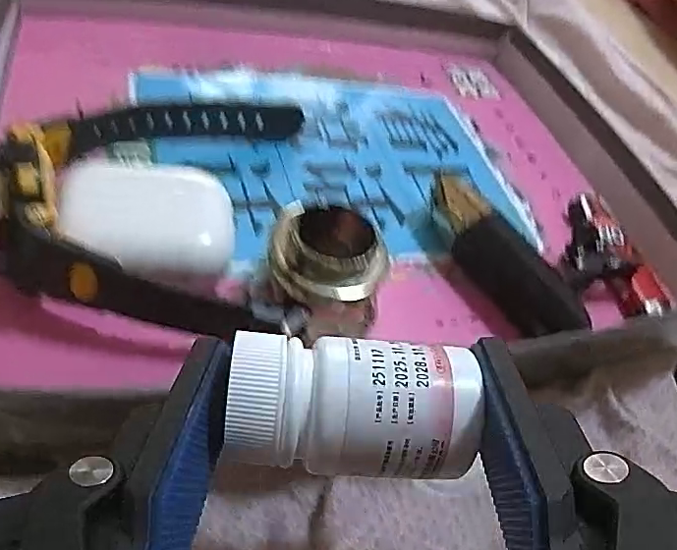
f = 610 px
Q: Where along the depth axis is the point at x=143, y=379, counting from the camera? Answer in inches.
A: 6.5 in
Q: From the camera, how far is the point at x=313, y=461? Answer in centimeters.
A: 10.5 cm
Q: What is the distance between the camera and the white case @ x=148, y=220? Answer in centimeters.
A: 17.7 cm
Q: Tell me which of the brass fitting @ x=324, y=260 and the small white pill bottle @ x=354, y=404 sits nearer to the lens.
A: the small white pill bottle
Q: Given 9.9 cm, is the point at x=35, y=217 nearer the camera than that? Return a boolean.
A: false
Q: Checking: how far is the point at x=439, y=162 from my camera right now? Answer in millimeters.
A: 278 mm
